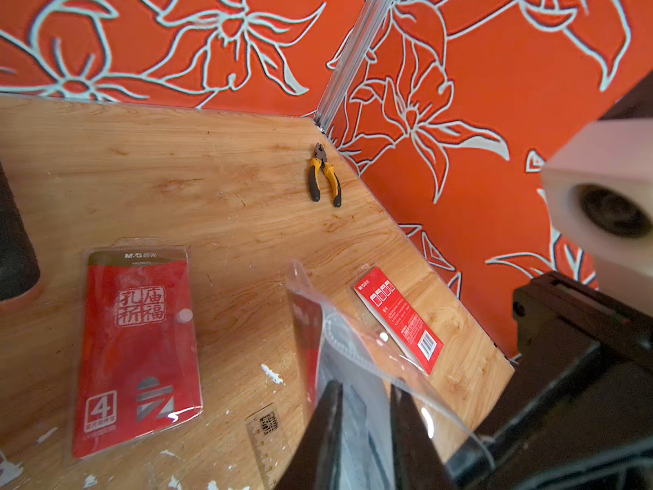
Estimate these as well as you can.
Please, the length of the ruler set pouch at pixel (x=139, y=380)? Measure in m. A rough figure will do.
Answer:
0.16
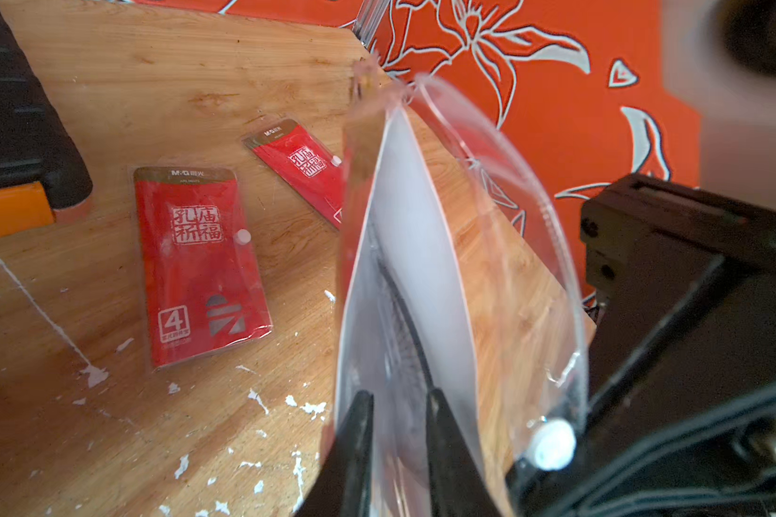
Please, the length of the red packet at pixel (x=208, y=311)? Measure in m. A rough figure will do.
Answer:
0.16
